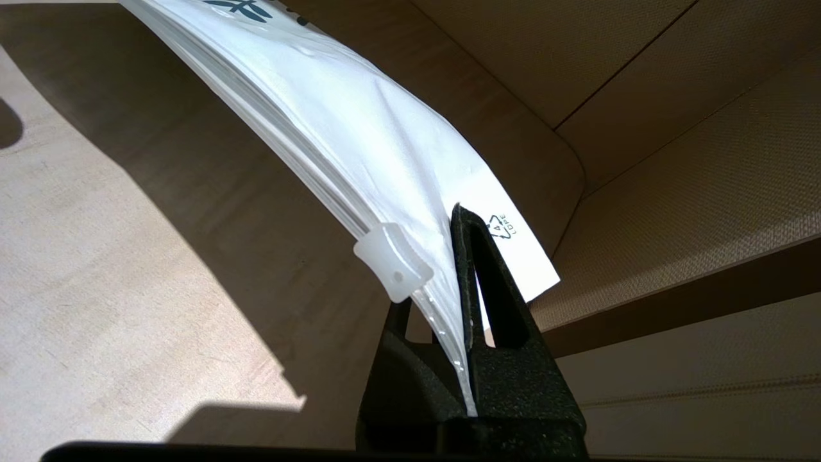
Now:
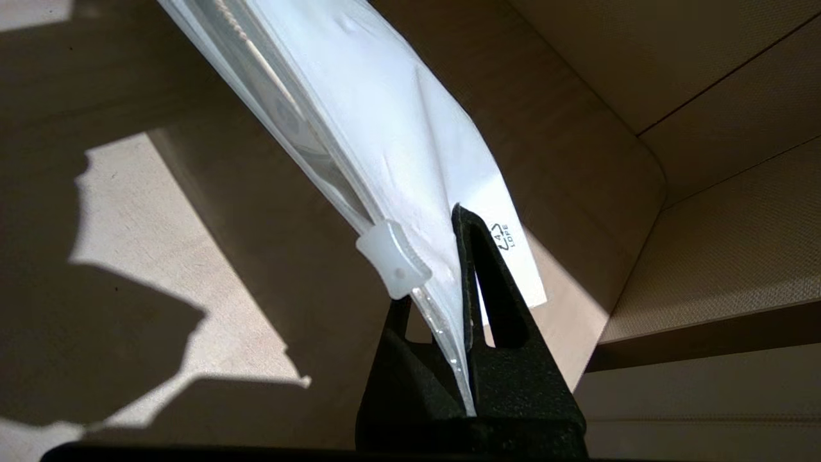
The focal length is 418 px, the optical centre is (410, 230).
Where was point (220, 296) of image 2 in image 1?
[94, 336]
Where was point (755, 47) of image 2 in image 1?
[644, 36]
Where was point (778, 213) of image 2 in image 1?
[670, 194]
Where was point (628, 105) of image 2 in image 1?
[541, 99]
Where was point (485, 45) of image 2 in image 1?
[392, 50]
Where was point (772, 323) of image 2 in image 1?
[660, 303]
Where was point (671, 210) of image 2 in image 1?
[589, 199]
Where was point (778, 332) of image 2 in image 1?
[667, 311]
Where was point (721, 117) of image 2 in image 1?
[625, 104]
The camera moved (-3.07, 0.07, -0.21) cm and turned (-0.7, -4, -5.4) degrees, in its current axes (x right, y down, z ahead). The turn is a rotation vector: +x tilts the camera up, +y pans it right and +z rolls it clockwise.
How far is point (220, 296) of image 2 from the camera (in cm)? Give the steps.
Match in image 1: (94, 336)
Lens distortion: small
Without the rotation = (94, 336) rotated by (0.7, 4, 5.4) degrees = (131, 298)
Disparity in x = 131 - 220 = -89 px
Pixels from centre = 131 - 410 = -279 px
Depth = (focal length * move right - pixels from centre * move ahead) / disparity = (418 * (-3.07) - (-279) * (-0.21)) / (-89) = (-1283.26 - 58.59) / (-89) = -1341.85 / (-89) = 15.1 cm
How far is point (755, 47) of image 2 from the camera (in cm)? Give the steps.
Match in image 1: (644, 36)
Lens distortion: small
Without the rotation = (644, 36) rotated by (0.7, 4, 5.4) degrees = (704, 46)
Disparity in x = 704 - 755 = -51 px
Pixels from centre = 704 - 410 = 294 px
Depth = (focal length * move right - pixels from centre * move ahead) / disparity = (418 * (-3.07) - 294 * (-0.21)) / (-51) = (-1283.26 - (-61.74)) / (-51) = -1221.52 / (-51) = 24.0 cm
